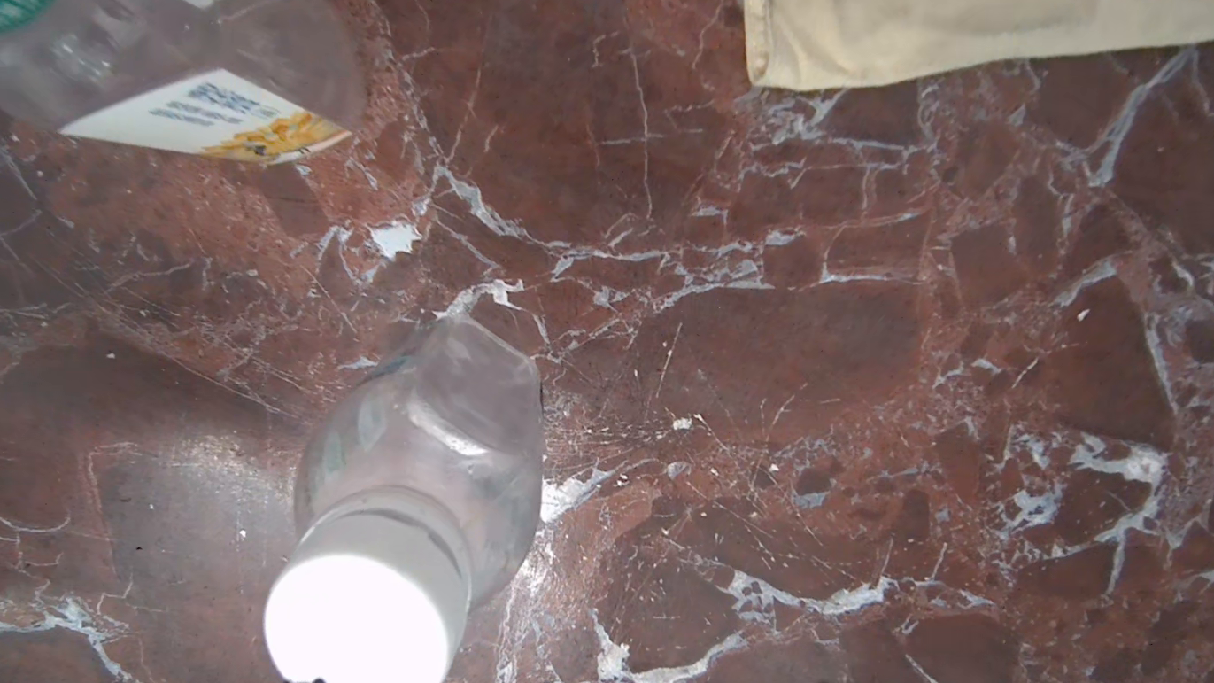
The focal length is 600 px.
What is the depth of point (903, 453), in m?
0.299
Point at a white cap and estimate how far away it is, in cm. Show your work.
Position in the image: (367, 609)
Edges: (292, 562), (450, 663)
Apparent span = √((450 − 292)² + (663 − 562)²) = 188 px
Real span ≈ 3.7 cm
Distance from the camera = focal length × real span / apparent span = 600 × 3.7 / 188 = 11.8 cm
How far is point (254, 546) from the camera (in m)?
0.300
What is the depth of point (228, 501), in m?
0.295
